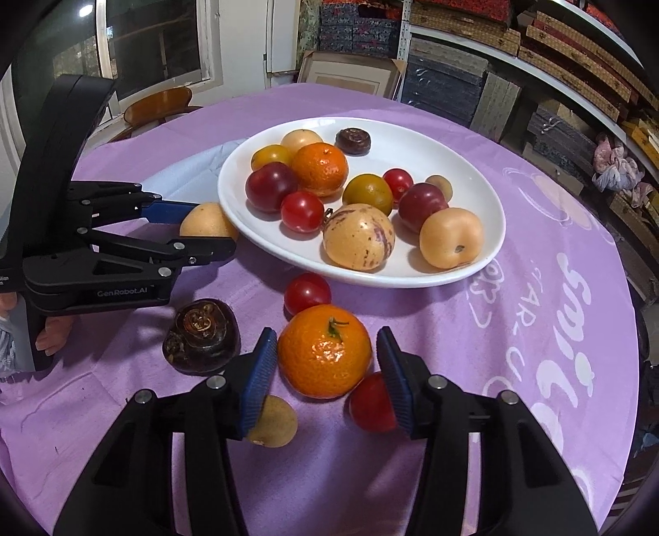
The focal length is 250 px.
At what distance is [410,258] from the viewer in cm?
17.6

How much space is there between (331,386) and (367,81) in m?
1.40

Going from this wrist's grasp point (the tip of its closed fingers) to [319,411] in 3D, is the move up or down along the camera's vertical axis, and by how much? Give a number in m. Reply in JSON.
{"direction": "down", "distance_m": 0.038}

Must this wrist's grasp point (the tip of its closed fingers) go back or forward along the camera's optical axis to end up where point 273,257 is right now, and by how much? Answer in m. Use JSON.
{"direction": "forward", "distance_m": 0.054}

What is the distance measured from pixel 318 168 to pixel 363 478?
210mm

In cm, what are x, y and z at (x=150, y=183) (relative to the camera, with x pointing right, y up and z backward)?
(-19.6, 9.9, -22.1)

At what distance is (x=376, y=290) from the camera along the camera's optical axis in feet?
0.56

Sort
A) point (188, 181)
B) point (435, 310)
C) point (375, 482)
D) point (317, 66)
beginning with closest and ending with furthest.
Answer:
1. point (375, 482)
2. point (435, 310)
3. point (188, 181)
4. point (317, 66)

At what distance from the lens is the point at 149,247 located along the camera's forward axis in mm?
113

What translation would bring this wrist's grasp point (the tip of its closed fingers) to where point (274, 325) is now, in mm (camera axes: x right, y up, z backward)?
(-33, 4, -22)

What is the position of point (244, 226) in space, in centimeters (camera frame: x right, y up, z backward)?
(-4.9, 2.7, -14.9)

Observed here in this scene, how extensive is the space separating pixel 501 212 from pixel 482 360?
12.8cm

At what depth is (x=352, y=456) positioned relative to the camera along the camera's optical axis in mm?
105

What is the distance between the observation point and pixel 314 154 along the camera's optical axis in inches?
7.43

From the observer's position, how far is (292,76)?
4.147 ft

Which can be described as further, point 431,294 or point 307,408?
point 431,294

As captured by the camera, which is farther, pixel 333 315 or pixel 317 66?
pixel 317 66

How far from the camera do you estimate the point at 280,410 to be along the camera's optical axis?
10.3 cm

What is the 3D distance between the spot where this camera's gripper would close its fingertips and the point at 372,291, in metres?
0.06

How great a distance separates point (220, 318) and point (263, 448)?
0.245ft

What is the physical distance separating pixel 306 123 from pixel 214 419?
307 millimetres

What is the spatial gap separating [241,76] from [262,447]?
1.60m

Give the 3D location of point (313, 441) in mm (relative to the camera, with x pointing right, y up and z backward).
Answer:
(-6, -88, -110)

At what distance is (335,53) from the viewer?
1.03m

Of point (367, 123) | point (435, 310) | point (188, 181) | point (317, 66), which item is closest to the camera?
point (435, 310)

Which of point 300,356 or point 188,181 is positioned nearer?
point 300,356

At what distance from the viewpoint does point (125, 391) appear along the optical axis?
0.359 feet
